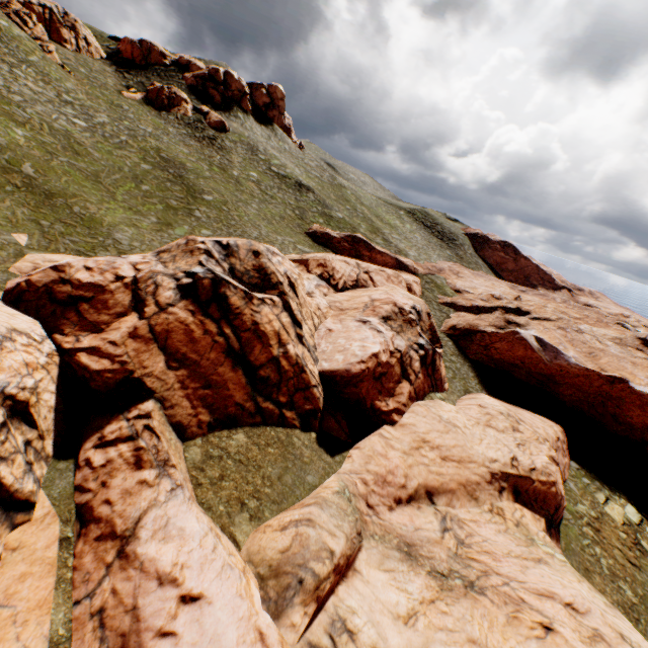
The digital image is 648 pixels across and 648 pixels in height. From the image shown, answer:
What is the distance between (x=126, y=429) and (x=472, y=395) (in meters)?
28.9

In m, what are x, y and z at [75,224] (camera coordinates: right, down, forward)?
(-18.17, -7.29, 23.69)

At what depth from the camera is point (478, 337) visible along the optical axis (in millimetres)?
38406

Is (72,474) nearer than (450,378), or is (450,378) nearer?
(72,474)

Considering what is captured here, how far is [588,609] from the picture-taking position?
43.5ft

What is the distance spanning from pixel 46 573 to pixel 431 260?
5941cm

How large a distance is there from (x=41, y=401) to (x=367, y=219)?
54028 mm

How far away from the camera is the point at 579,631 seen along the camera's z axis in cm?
1259

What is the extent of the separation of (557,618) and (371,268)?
1257 inches

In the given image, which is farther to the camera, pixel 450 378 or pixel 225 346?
pixel 450 378

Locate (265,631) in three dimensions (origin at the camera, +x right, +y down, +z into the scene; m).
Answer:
(-1.92, 10.16, 10.71)

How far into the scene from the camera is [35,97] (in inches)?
1272

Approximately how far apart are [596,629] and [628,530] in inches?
831

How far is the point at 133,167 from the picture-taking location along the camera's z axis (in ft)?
111

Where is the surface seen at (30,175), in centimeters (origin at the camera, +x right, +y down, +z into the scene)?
(-2212, -1119, 2445)

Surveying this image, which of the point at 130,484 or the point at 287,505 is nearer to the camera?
the point at 130,484

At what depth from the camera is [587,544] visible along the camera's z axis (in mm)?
23547

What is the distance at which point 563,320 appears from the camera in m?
43.9

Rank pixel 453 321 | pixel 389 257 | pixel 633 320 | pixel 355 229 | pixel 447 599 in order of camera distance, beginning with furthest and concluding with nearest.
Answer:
pixel 633 320, pixel 355 229, pixel 389 257, pixel 453 321, pixel 447 599

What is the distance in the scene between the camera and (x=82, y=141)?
32.2 meters

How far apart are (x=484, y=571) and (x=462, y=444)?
8.12 meters

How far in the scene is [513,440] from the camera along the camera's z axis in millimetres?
24500

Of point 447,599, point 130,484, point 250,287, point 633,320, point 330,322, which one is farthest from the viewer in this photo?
point 633,320
